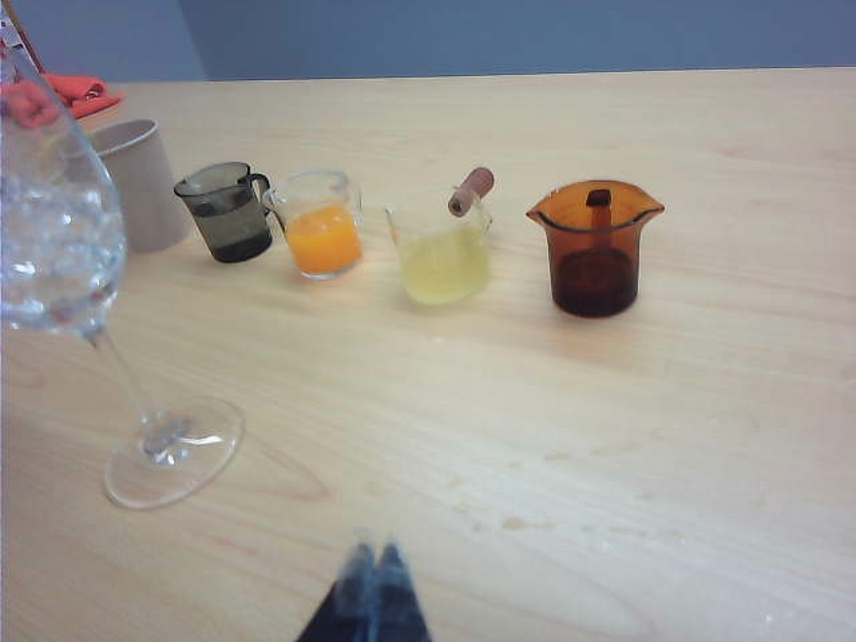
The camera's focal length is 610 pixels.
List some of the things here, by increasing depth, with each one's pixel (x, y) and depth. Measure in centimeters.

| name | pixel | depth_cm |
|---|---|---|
| red cloth | [24, 100] | 21.8 |
| clear wine glass | [63, 261] | 24.0 |
| amber glass pitcher | [591, 228] | 31.4 |
| glass with yellow liquid | [444, 257] | 38.1 |
| glass with orange juice | [318, 211] | 42.2 |
| dark gray glass pitcher | [222, 201] | 45.4 |

